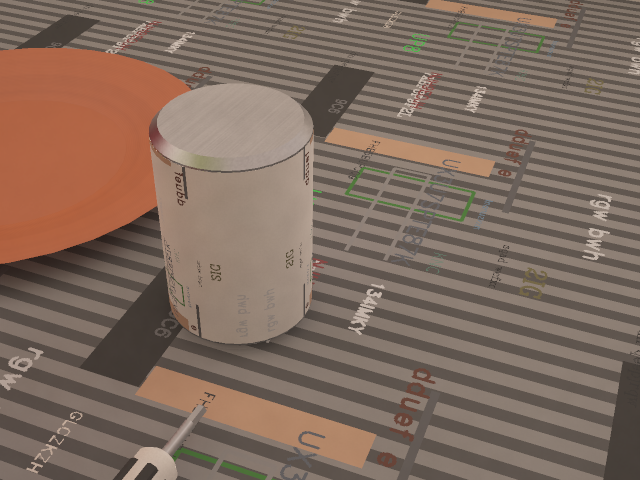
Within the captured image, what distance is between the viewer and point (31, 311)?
0.452m

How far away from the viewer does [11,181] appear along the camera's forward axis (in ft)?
1.766

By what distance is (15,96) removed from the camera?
24.41 inches

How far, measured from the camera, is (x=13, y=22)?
731 mm

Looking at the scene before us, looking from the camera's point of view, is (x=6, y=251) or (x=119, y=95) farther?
(x=119, y=95)

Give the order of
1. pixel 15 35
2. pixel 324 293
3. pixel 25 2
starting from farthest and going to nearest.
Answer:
pixel 25 2 → pixel 15 35 → pixel 324 293

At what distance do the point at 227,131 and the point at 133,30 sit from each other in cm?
37.8

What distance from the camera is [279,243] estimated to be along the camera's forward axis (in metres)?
0.399

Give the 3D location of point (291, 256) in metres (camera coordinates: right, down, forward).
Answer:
(-0.013, 0.008, 0.410)

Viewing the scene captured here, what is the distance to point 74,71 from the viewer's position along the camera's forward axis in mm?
636

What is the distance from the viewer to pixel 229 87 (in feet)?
1.362

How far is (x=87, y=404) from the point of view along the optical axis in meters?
0.403

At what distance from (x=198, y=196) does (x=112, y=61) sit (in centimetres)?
30.3

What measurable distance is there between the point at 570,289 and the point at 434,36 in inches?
12.53

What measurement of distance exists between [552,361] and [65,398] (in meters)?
0.233

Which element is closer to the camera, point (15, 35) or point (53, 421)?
point (53, 421)

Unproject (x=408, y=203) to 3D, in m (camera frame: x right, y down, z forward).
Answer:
(0.054, -0.022, 0.532)

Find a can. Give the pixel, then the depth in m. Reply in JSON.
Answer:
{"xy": [235, 210], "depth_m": 0.379}
